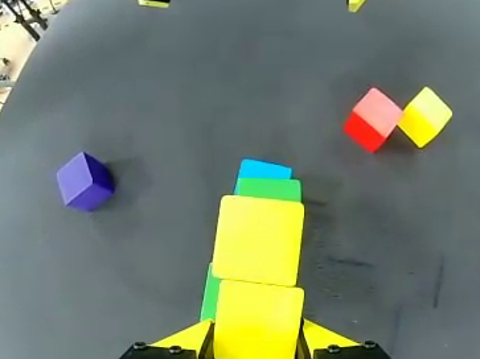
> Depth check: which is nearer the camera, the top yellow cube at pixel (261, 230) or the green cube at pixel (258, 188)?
the top yellow cube
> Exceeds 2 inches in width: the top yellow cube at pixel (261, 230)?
nope
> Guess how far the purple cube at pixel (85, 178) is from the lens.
around 6.5 inches
